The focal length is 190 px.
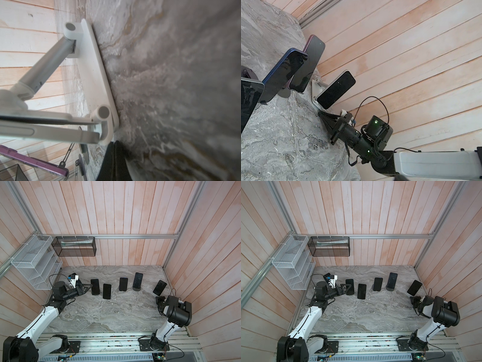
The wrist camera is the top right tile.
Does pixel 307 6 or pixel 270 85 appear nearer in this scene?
pixel 270 85

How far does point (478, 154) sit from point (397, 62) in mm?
403

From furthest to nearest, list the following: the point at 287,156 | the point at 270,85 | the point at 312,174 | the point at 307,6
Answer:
the point at 307,6, the point at 312,174, the point at 287,156, the point at 270,85

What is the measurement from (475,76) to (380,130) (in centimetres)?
38.0

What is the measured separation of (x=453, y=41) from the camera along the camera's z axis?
0.799 m

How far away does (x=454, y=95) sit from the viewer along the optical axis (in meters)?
0.813

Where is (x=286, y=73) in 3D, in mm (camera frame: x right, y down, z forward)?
(-154, -33, 369)

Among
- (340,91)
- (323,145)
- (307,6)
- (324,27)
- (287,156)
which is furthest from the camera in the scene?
(324,27)

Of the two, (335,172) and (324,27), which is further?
(324,27)

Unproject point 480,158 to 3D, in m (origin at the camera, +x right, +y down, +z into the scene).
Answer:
(0.234, 0.132, 0.519)

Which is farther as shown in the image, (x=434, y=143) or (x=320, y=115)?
(x=434, y=143)

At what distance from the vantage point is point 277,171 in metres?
0.384

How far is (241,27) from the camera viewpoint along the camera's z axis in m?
0.434

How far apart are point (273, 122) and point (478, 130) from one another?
691 mm

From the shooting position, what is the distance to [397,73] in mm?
840

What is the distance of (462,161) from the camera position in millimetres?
537

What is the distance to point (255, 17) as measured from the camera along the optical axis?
515 millimetres

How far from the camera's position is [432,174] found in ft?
1.812

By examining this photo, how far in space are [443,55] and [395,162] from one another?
0.421 meters

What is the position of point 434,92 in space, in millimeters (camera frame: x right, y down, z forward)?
(244, 2, 822)

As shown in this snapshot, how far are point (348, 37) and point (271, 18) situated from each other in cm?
35.6

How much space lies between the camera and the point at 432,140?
0.836 metres

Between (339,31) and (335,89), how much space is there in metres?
0.313
